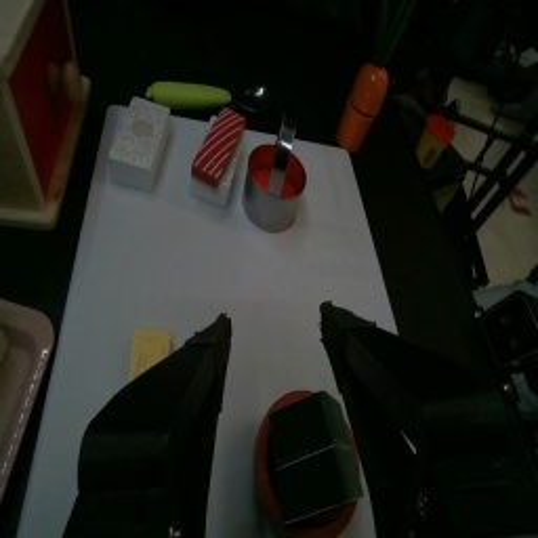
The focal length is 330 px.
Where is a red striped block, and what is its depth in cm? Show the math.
Position in the image: (211, 164)
Endpoints: (204, 140), (232, 154)
Size in pixels = √((232 - 204)² + (154 - 140)²) = 31 px
Real size ≈ 2.8 cm
Depth = focal length × real size / size in pixels = 330 × 2.8 / 31 = 29.8 cm
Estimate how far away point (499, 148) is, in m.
2.336
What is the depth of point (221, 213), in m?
0.318
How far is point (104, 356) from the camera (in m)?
0.234
